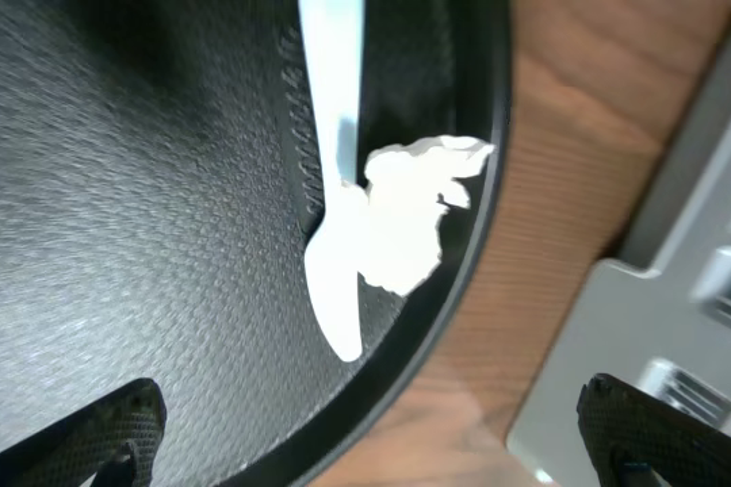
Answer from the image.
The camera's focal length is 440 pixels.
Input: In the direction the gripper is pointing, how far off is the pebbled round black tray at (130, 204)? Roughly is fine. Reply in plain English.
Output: Depth-wise, along the approach, the pebbled round black tray at (130, 204) lies in front of the fingers by 7 cm.
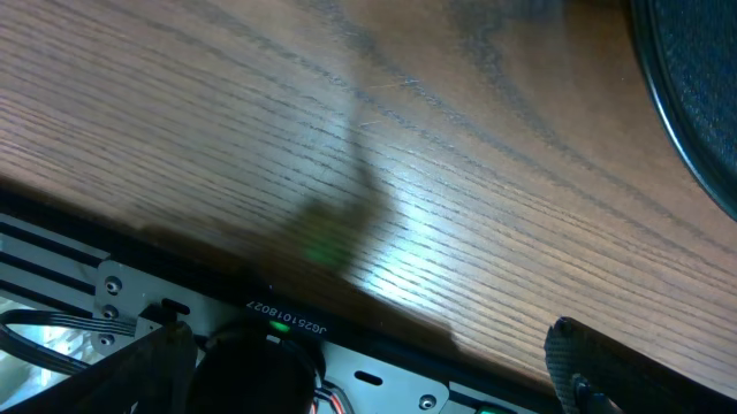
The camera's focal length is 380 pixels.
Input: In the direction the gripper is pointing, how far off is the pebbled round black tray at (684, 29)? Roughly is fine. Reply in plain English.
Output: Depth-wise, along the approach, the pebbled round black tray at (684, 29) lies in front of the fingers by 10 cm.
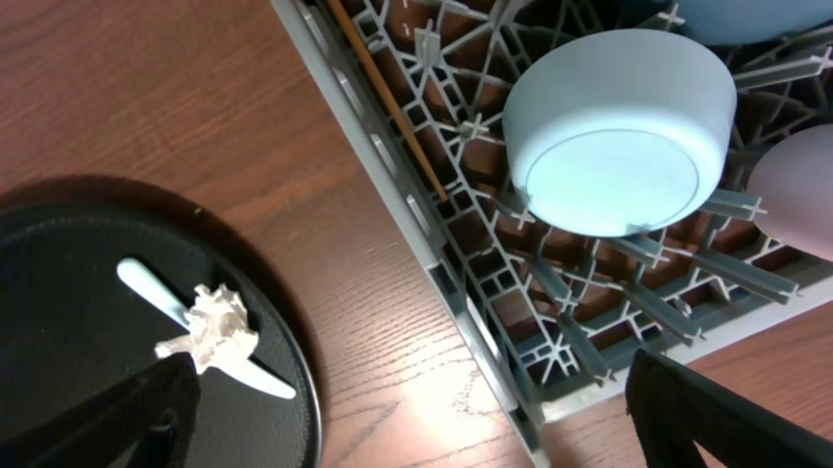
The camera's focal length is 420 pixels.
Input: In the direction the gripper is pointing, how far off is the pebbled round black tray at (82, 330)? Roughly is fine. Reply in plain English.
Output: Depth-wise, along the approach, the pebbled round black tray at (82, 330) lies in front of the fingers by 21 cm.
